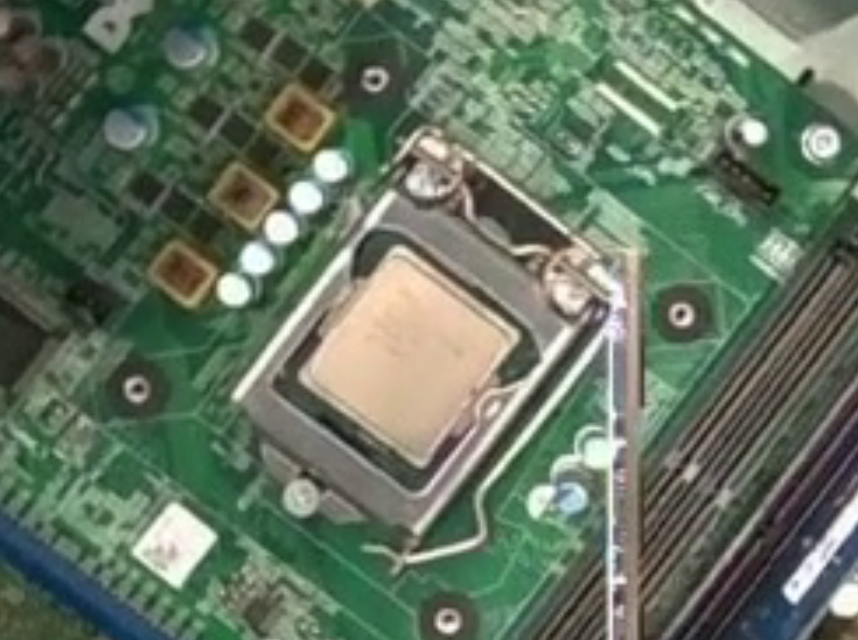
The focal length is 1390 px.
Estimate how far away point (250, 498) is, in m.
0.269
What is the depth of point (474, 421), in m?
0.265
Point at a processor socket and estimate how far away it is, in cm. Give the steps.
Location: (457, 313)
Opposite edges: (328, 490), (533, 207)
Size in pixels = sqrt((533 - 328)^2 + (490 - 207)^2) = 349 px
Physical size ≈ 6.7 cm
Distance = focal length * physical size / size in pixels = 1390 * 6.7 / 349 = 26.7 cm
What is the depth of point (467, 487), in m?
0.269
